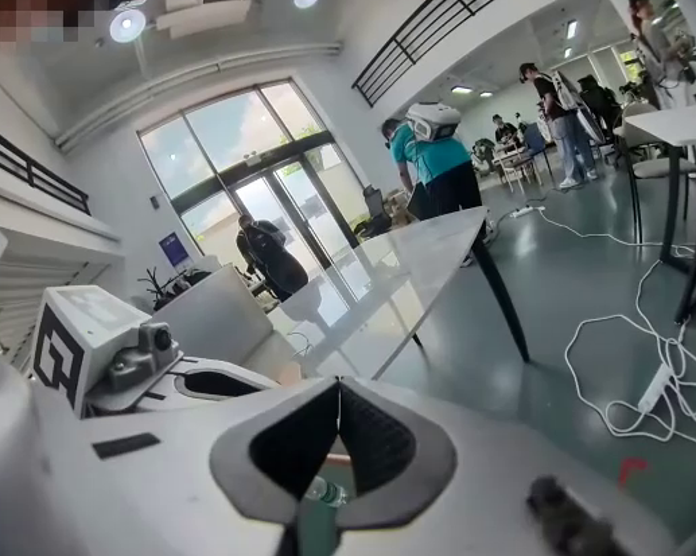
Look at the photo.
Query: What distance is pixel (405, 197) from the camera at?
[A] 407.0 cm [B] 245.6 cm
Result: A
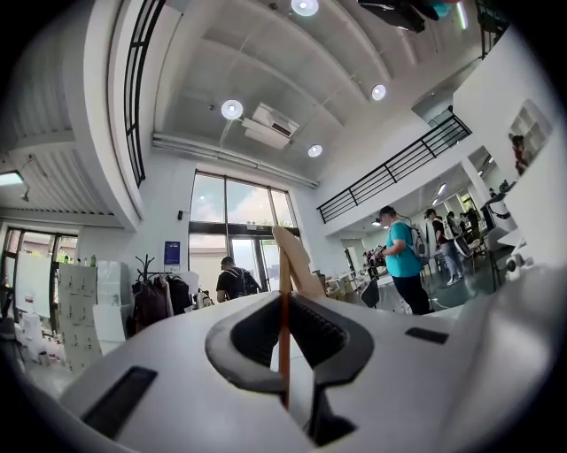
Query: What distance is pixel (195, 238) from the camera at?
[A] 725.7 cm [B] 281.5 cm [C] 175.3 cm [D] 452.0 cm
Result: B
